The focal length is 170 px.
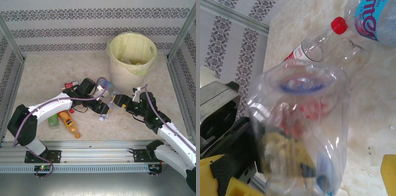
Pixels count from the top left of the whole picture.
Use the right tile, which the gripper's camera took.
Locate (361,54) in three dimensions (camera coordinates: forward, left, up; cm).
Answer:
(31.5, -12.1, 8.2)

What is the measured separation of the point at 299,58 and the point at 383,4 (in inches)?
8.62

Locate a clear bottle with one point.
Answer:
[300, 132]

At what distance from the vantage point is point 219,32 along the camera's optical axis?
0.78 meters

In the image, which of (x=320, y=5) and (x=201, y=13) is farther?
(x=201, y=13)

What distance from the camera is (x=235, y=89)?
0.14 metres

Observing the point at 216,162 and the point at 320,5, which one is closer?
the point at 216,162

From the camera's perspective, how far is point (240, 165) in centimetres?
17.6

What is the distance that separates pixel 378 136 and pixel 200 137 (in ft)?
0.78

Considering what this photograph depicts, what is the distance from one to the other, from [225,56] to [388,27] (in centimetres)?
73.1

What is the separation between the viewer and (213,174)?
0.257 feet

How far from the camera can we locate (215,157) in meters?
0.09

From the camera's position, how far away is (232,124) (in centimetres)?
16.6

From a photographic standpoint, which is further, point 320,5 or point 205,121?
point 320,5

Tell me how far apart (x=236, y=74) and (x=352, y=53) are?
61.1 cm

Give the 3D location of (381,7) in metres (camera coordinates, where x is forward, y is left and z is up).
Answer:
(0.213, -0.108, 0.117)

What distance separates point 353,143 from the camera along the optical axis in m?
0.29

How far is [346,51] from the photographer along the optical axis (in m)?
0.35
